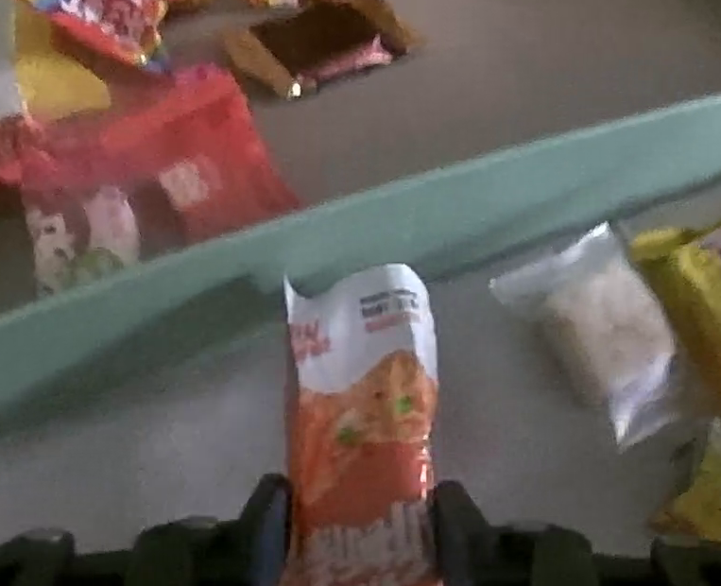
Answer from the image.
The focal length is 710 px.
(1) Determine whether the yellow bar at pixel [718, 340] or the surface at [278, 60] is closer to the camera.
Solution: In the comparison between the yellow bar at pixel [718, 340] and the surface at [278, 60], the closer to the camera is the yellow bar at pixel [718, 340].
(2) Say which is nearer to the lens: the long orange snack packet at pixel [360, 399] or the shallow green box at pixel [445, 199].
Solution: Of the long orange snack packet at pixel [360, 399] and the shallow green box at pixel [445, 199], nearest the camera position is the long orange snack packet.
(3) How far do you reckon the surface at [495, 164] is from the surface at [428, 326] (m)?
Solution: Between the surface at [495, 164] and the surface at [428, 326], the distance is 0.049m.
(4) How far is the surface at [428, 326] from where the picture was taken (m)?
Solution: The surface at [428, 326] sits 0.173m from the camera.
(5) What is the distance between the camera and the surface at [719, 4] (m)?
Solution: The distance from the camera to the surface at [719, 4] is 0.315m.
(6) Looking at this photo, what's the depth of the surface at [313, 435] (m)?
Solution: The surface at [313, 435] has a depth from the camera of 0.155m.
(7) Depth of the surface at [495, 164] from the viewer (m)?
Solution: The depth of the surface at [495, 164] is 0.186m.
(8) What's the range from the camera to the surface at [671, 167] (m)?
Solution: Relative to the camera, the surface at [671, 167] sits at a depth of 0.230m.
